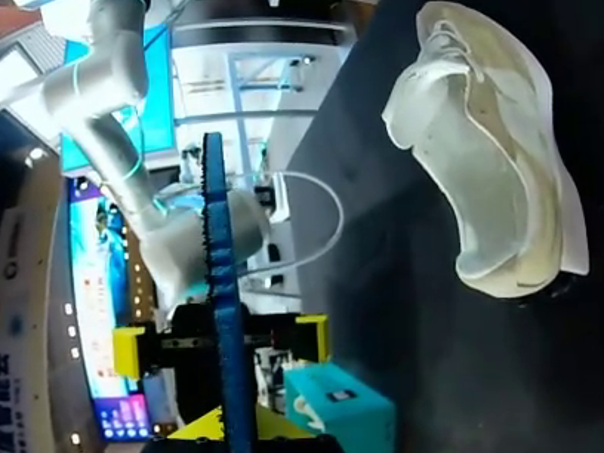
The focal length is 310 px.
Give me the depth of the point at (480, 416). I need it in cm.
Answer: 27.8 centimeters
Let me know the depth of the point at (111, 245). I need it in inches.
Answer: 228.0 inches
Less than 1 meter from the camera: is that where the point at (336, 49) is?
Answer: No
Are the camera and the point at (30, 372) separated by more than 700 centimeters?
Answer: No
